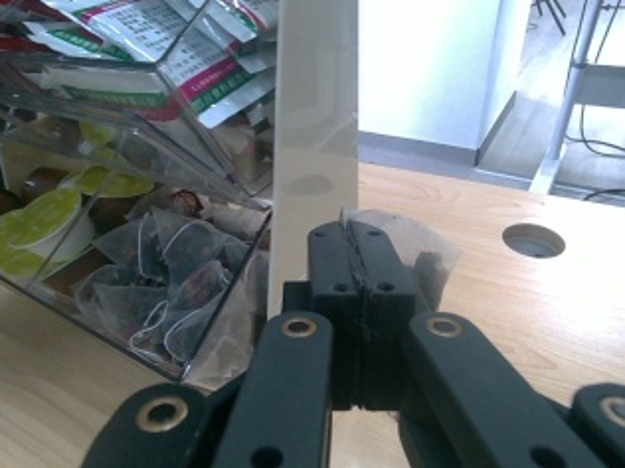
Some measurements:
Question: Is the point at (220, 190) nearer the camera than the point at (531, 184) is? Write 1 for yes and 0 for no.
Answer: 1

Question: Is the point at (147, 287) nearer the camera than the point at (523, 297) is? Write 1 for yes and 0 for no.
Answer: 1

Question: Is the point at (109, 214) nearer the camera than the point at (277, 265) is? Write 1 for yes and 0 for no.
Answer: 0

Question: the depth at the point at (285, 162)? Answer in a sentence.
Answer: Along the camera's viewing axis, the point at (285, 162) is 205 millimetres out.

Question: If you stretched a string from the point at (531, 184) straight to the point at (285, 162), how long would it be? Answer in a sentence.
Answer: The straight-line distance between the point at (531, 184) and the point at (285, 162) is 1658 millimetres.

